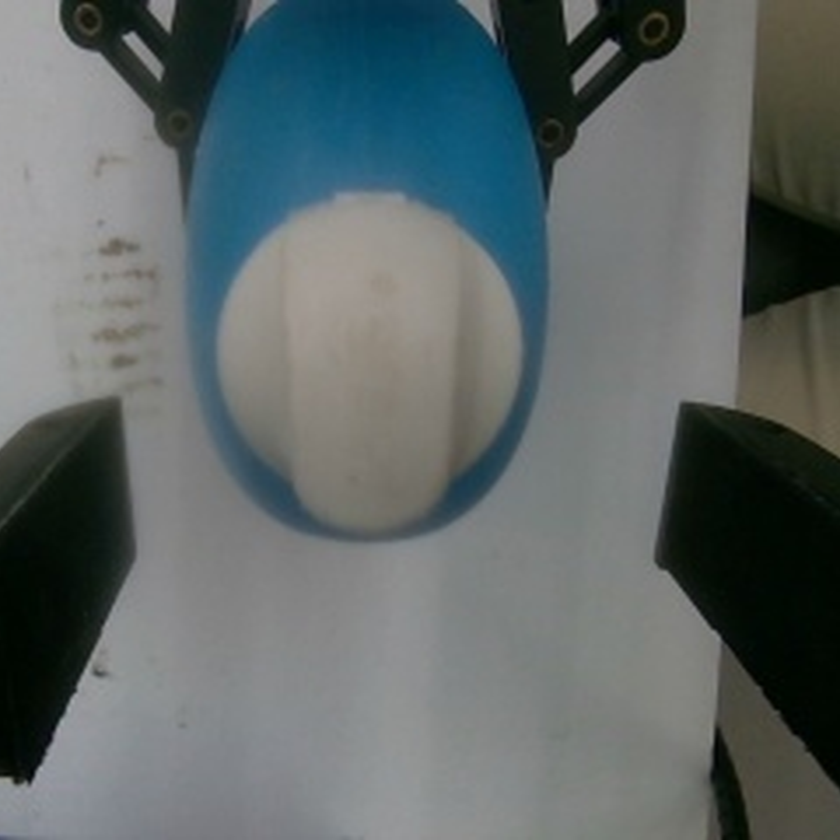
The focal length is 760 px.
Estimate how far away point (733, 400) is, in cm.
28.9
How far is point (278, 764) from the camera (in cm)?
33.0
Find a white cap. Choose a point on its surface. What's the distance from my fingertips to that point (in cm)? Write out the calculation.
Where the fingertips would meet: pixel (387, 471), depth: about 11.4 cm
White cap: pixel (369, 330), depth: about 7.8 cm
Ahead = object depth - fingertip depth = 7.8 - 11.4 = -3.6 cm
Right of the fingertips: about -0.5 cm
Down from the fingertips: about -1.7 cm
Total distance = sqrt(ahead^2 + right^2 + down^2) = sqrt((-3.6)^2 + (-0.5)^2 + (-1.7)^2) = 4.0 cm
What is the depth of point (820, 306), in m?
0.439
